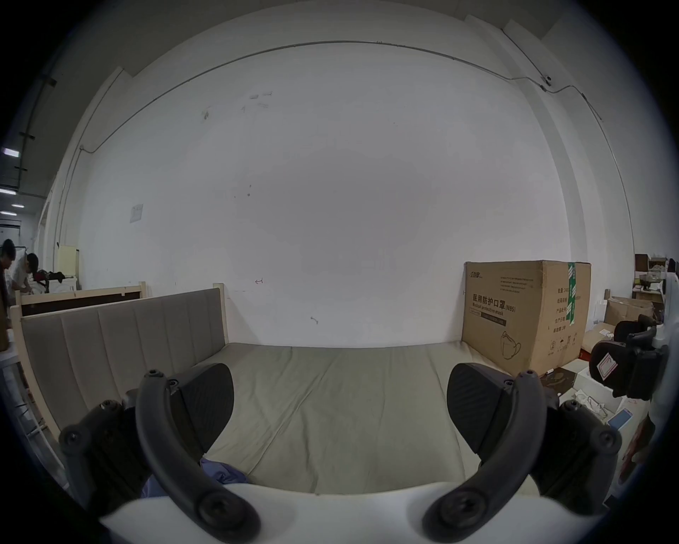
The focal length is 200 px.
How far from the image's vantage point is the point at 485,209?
3.559 ft

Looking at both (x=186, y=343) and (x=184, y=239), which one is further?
(x=184, y=239)

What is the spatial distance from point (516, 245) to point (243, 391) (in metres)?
1.82

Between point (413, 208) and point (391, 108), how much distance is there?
0.79m

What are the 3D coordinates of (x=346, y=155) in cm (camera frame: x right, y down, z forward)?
(3.8, -72.4, 111.0)

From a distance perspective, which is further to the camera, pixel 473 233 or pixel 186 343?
pixel 473 233

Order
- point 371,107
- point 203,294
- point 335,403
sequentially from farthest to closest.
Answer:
point 371,107
point 203,294
point 335,403

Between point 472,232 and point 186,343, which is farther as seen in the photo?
point 472,232

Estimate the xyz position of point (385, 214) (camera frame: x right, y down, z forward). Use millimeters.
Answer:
(262, -340, 1114)

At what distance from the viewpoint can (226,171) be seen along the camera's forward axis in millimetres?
1132

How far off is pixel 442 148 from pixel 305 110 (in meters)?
1.00

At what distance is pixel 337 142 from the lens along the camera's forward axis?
1110mm

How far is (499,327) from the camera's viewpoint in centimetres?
74.5

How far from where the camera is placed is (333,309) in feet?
3.72

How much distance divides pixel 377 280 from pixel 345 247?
0.26 m

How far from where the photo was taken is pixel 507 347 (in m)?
0.67

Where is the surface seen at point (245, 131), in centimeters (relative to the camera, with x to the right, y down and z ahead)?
(-68.2, -102.6, 112.4)

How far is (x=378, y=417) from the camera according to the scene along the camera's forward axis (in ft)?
1.68

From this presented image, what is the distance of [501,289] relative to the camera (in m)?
0.76

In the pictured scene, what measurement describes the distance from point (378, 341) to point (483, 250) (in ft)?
2.95

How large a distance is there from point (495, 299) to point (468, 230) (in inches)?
19.80

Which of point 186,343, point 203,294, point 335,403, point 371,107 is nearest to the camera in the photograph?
point 335,403

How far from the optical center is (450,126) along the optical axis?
1.07 meters
